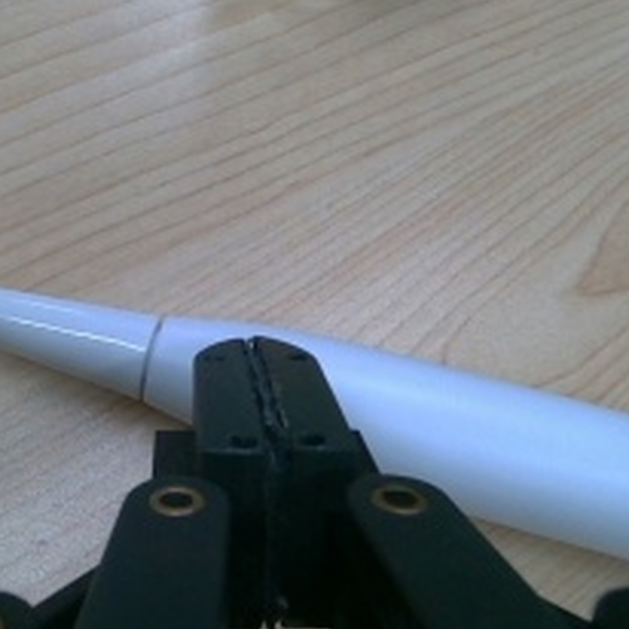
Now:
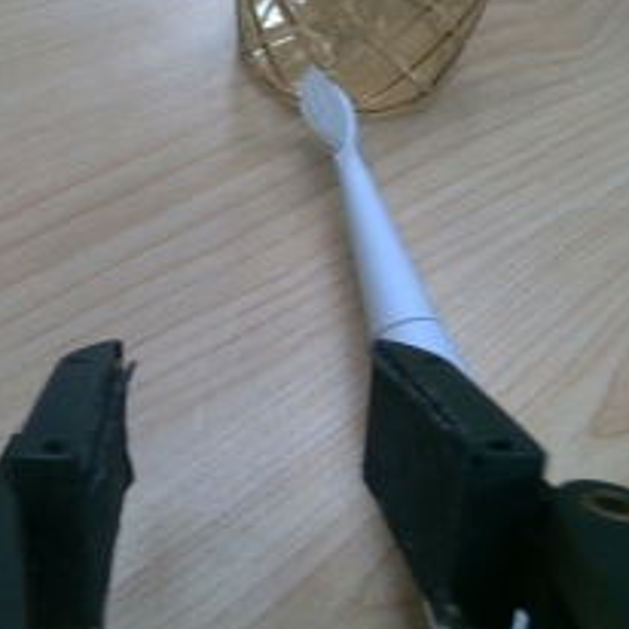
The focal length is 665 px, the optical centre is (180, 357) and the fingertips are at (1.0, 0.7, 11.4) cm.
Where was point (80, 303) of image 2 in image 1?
[47, 145]
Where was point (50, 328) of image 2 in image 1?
[14, 167]
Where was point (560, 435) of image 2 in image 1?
[546, 292]
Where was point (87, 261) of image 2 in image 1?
[55, 104]
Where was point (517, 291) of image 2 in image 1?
[506, 154]
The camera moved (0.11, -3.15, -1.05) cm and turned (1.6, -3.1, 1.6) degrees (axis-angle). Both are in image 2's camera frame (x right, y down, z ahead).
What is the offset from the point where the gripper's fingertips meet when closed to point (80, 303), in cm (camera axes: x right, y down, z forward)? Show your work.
Same point in image 1: (47, 145)
Lens distortion: small
Without the rotation = (47, 145) rotated by (-1.6, 3.1, -1.6) degrees = (80, 170)
Parallax in y = 170 - 303 = -133 px
Pixels from centre = 170 - 357 = -187 px
Depth = (focal length · move down - pixels from centre · move ahead) / parallax = (665 · (-3.15) - (-187) · (-1.05)) / (-133) = (-2094.75 - 196.35) / (-133) = -2291.1 / (-133) = 17.2 cm
Right of the camera = (x - centre x) · depth / focal length = (80 - 180) · 17.2 / 665 = -2.6 cm
Down from the camera = (y - centre y) · depth / focal length = (303 - 357) · 17.2 / 665 = -1.4 cm
From the fingertips = (right, down, depth) - fingertips = (-2.6, -1.4, 17.2) - (1.0, 0.7, 11.4) = (-3.6, -2.1, 5.8) cm
Would closing now pinch that exact spot? no
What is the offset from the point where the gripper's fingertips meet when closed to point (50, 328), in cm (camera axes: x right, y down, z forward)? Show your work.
Same point in image 1: (14, 167)
Lens distortion: small
Without the rotation = (14, 167) rotated by (-1.6, 3.1, -1.6) degrees = (48, 193)
Parallax in y = 193 - 328 = -135 px
Pixels from centre = 193 - 357 = -164 px
Depth = (focal length · move down - pixels from centre · move ahead) / parallax = (665 · (-3.15) - (-164) · (-1.05)) / (-135) = (-2094.75 - 172.2) / (-135) = -2266.95 / (-135) = 16.8 cm
Right of the camera = (x - centre x) · depth / focal length = (50 - 180) · 16.8 / 665 = -3.3 cm
Down from the camera = (y - centre y) · depth / focal length = (328 - 357) · 16.8 / 665 = -0.7 cm
From the fingertips = (right, down, depth) - fingertips = (-3.3, -0.7, 16.8) - (1.0, 0.7, 11.4) = (-4.3, -1.4, 5.4) cm
Would closing now pinch that exact spot? no
